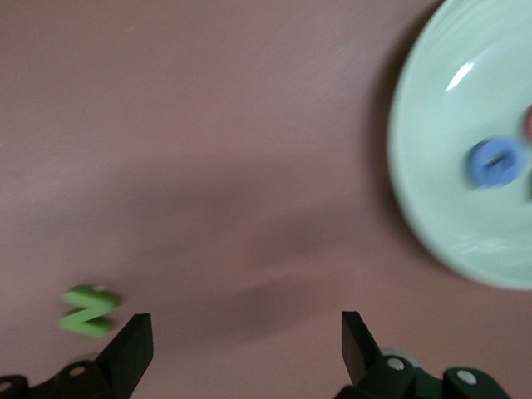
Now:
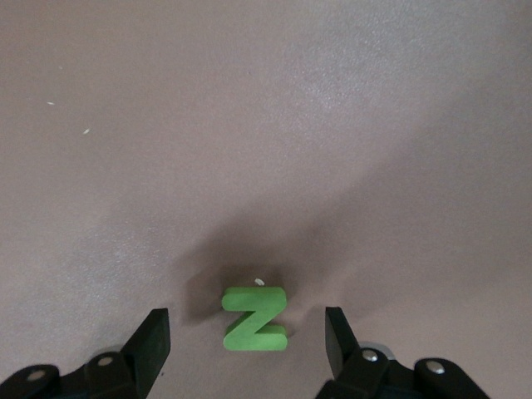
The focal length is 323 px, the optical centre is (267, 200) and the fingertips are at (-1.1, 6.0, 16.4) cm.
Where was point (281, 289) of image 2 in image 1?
[112, 298]
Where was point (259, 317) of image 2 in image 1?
[90, 312]
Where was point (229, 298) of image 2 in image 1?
[71, 295]
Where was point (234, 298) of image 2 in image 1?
[74, 296]
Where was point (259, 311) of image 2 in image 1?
[91, 308]
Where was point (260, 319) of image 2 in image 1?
[90, 314]
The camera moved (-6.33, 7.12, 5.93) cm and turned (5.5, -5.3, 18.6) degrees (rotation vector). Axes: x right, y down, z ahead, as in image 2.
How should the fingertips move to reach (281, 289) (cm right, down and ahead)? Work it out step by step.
Match in image 1: (112, 298)
Lens distortion: small
Without the rotation = (112, 298) rotated by (-5.5, 5.3, -18.6) degrees = (185, 369)
Disparity in x = 185 - 281 = -96 px
Pixels from centre = 185 - 267 = -82 px
Depth = (focal length * move right - pixels from centre * move ahead) / disparity = (323 * (-6.33) - (-82) * 5.93) / (-96) = (-2044.59 - (-486.26)) / (-96) = -1558.33 / (-96) = 16.2 cm
Right of the camera = (x - centre x) * depth / focal length = (281 - 267) * 16.2 / 323 = 0.7 cm
Down from the camera = (y - centre y) * depth / focal length = (289 - 200) * 16.2 / 323 = 4.5 cm
From the fingertips = (right, down, depth) - fingertips = (0.7, 4.5, 16.2) - (-1.1, 6.0, 16.4) = (1.8, -1.5, -0.2) cm
If I closed now, would that point be between the fingertips? maybe
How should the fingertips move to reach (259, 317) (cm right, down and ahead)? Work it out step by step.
Match in image 1: (90, 312)
Lens distortion: small
Without the rotation = (90, 312) rotated by (-5.5, 5.3, -18.6) degrees = (169, 389)
Disparity in x = 169 - 259 = -90 px
Pixels from centre = 169 - 267 = -98 px
Depth = (focal length * move right - pixels from centre * move ahead) / disparity = (323 * (-6.33) - (-98) * 5.93) / (-90) = (-2044.59 - (-581.14)) / (-90) = -1463.45 / (-90) = 16.3 cm
Right of the camera = (x - centre x) * depth / focal length = (259 - 267) * 16.3 / 323 = -0.4 cm
Down from the camera = (y - centre y) * depth / focal length = (317 - 200) * 16.3 / 323 = 5.9 cm
From the fingertips = (right, down, depth) - fingertips = (-0.4, 5.9, 16.3) - (-1.1, 6.0, 16.4) = (0.7, -0.1, -0.1) cm
If I closed now, would that point be between the fingertips? yes
